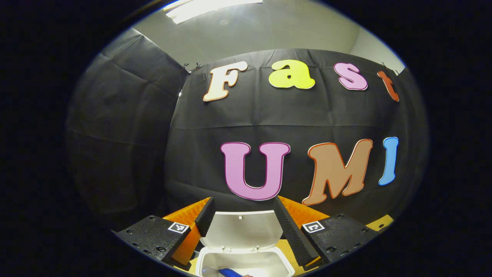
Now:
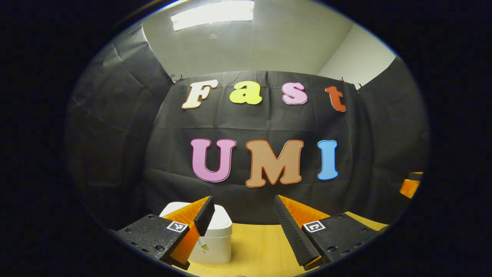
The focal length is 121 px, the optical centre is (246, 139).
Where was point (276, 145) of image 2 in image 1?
[345, 148]
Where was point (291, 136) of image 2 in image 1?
[361, 134]
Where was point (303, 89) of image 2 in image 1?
[358, 71]
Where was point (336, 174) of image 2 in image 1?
[393, 178]
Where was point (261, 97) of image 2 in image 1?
[314, 79]
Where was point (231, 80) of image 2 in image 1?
[264, 61]
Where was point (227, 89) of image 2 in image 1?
[263, 70]
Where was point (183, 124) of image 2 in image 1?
[208, 123]
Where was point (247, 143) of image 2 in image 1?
[310, 147]
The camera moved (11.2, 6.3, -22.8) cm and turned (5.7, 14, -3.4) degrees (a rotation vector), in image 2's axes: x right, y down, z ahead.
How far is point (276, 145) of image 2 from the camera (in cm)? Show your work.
Match in image 1: (345, 148)
Lens distortion: too large to triangulate
Estimated depth ≈ 66.0 cm
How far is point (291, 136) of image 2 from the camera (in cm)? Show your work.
Match in image 1: (361, 134)
Lens distortion: too large to triangulate
Estimated depth ≈ 66.2 cm
